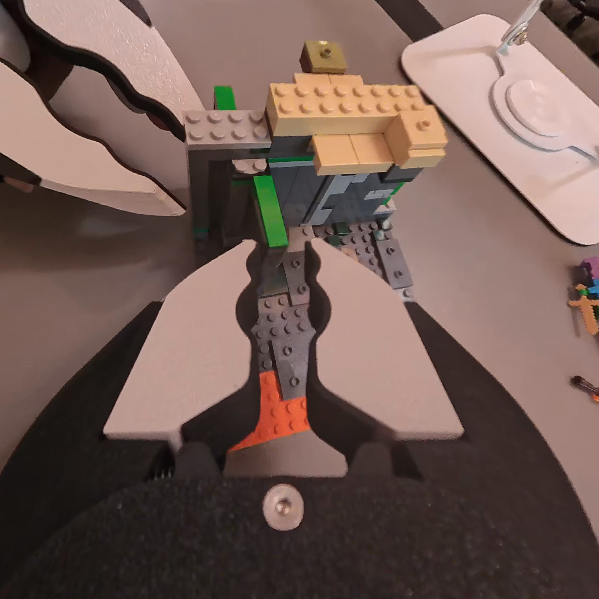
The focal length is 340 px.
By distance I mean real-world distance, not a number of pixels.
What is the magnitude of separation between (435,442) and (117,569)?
5.2cm

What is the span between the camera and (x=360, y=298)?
0.098 meters

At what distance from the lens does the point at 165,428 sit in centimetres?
6.5

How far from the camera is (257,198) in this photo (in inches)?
5.21

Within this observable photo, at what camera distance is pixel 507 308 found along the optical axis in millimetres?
242

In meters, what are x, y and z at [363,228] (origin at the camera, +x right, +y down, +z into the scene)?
(0.041, -0.049, 0.224)

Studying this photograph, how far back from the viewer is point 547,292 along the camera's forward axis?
25.4cm

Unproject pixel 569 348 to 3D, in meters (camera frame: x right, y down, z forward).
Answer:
(0.181, 0.029, 0.245)

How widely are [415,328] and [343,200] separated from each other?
0.392 feet

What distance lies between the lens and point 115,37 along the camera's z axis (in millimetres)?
116

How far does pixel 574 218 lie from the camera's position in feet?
0.912

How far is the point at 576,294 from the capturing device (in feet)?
0.854

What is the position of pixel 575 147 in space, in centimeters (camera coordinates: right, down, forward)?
(24.4, -13.8, 30.4)

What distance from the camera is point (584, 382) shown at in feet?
0.765
